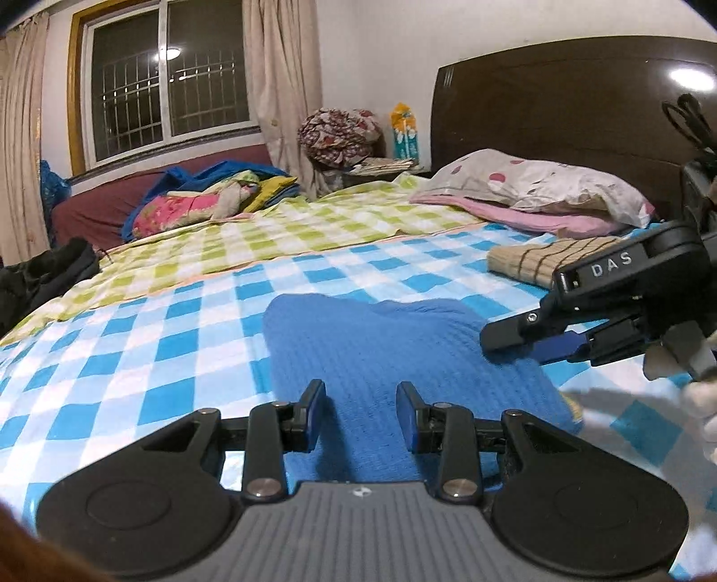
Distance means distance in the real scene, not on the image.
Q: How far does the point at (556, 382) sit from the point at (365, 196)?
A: 1.098 m
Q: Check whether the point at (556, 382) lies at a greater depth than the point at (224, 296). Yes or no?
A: no
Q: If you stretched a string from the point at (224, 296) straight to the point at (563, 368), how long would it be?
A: 0.443 m
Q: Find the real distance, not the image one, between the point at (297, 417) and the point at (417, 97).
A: 1.961 m
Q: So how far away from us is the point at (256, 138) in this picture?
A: 1.937 m
